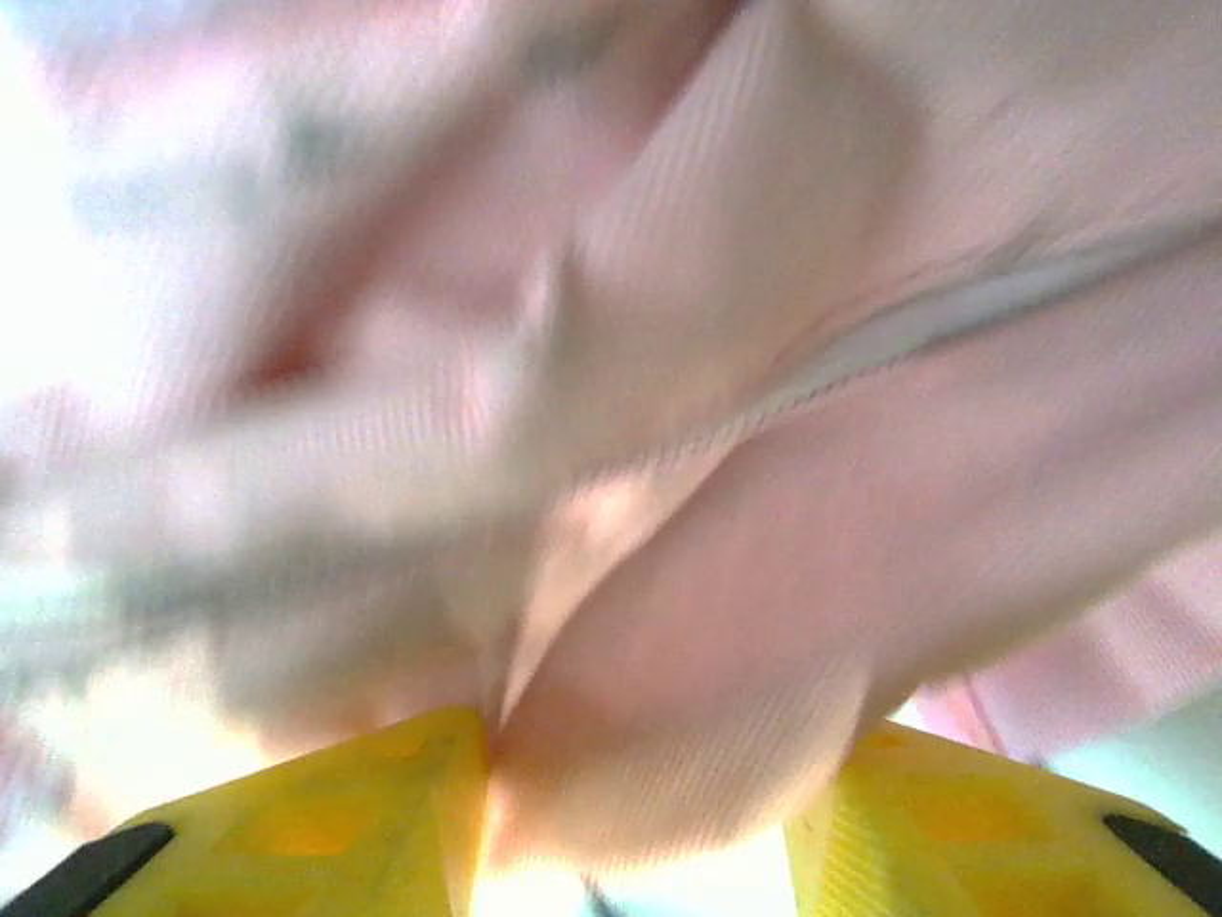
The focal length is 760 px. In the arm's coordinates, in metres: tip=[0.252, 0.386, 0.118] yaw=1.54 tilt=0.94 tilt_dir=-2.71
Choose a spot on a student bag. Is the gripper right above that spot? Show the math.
Student bag: at (726, 631)
Going straight down, the gripper lands at: (627, 745)
Gap right in the image ≈ 0.020 m
Gap up in the image ≈ 0.012 m
Image right, in the arm's axes = (cos(yaw), sin(yaw)) = (cos(1.54), sin(1.54)) = (0.031, 1.000)
Image up, in the arm's axes = (-sin(yaw), cos(yaw)) = (-1.000, 0.031)
Move = gap right × image right + gap up × image up = 0.020 × (0.031, 1.000) + 0.012 × (-1.000, 0.031) = (-0.011, 0.020) m
Goal = tip + move = (0.252, 0.386) + (-0.011, 0.020) = (0.241, 0.406) m
Length of the move = √((-0.011)² + 0.020²) = 0.023 m
Lined up (within 0.02 m)? 0.023 ≥ 0.02, so no
